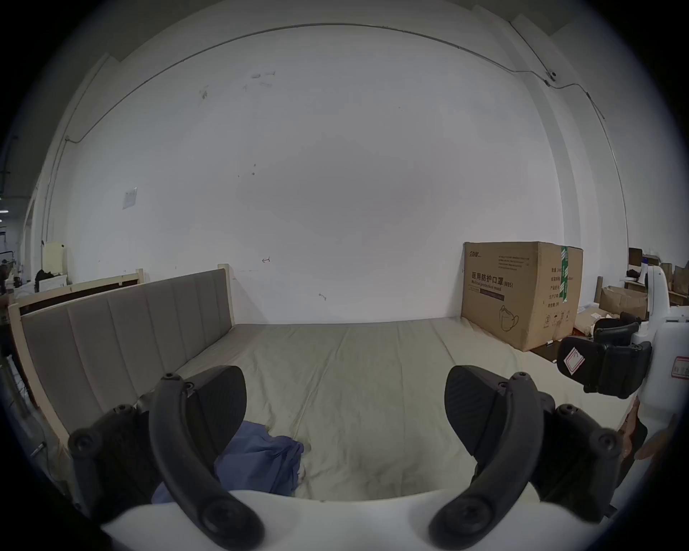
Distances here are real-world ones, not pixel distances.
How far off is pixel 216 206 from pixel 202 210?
0.394 feet

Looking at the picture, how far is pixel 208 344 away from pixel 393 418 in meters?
0.900

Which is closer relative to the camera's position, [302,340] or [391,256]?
[302,340]

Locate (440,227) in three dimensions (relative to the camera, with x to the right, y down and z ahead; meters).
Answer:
(0.603, -0.310, 1.173)

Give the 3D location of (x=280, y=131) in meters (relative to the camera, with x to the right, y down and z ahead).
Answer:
(-0.409, -0.925, 1.054)

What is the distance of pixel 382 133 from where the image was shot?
42.40 inches

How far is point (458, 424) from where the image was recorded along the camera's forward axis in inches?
2.70

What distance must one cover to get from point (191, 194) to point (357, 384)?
150.6 centimetres

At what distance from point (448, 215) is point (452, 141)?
557 mm

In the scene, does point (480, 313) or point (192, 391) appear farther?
point (480, 313)

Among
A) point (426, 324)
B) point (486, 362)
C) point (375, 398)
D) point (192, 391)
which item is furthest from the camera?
point (426, 324)

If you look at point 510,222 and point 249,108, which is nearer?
point 249,108

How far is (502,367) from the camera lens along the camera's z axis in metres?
0.585

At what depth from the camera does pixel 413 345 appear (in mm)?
870

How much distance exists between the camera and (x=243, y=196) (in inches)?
43.42

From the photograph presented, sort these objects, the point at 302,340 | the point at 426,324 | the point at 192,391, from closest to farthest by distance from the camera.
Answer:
the point at 192,391, the point at 302,340, the point at 426,324

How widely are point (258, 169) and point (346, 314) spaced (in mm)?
1056

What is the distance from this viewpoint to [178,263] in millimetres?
1128

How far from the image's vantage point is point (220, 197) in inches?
43.07

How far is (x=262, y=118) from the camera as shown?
40.62 inches

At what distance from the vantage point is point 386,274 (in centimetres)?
120.0

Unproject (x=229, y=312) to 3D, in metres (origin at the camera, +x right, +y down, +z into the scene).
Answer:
(-0.699, 0.218, 1.097)

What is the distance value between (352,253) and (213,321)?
861 millimetres
